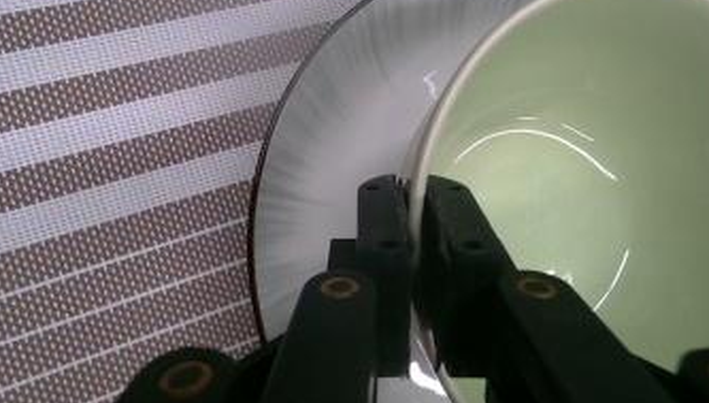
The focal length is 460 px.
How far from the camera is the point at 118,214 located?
0.145 metres

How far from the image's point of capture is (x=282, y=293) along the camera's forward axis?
132 mm

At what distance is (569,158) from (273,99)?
0.353 ft

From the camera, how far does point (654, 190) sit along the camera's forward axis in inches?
6.20

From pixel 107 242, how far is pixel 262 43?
0.081m

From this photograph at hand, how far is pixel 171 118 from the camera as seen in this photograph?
149 millimetres

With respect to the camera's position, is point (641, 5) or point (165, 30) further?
point (165, 30)

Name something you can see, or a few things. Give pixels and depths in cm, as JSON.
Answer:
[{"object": "plate", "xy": [339, 135], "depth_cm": 14.7}, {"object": "green bowl", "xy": [616, 148], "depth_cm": 15.9}]

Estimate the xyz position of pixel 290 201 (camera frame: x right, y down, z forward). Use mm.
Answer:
(-19, 0, 136)

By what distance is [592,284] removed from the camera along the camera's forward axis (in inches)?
6.72

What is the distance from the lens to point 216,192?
0.497ft

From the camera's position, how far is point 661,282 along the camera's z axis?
15.6 centimetres

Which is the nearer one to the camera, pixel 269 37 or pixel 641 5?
pixel 641 5

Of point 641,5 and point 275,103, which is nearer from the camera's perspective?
point 641,5

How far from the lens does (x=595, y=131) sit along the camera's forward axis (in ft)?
0.517

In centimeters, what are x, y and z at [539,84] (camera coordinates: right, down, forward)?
(5.6, -3.5, 13.6)

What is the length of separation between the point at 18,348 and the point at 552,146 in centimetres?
18.3

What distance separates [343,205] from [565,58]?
0.256 feet
